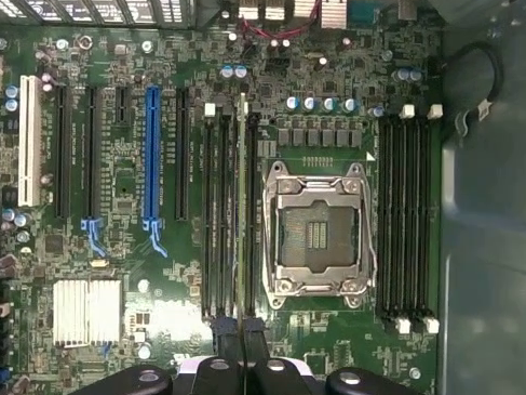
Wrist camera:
Suppose the finned heatsink and the CPU socket swapped spots. In the image, which side of the CPU socket would the finned heatsink then be on: right or left?
(A) left
(B) right
Answer:
B
Which way should I slide the picture under the crop box to centre the finned heatsink, left or right?
(A) left
(B) right
Answer:
B
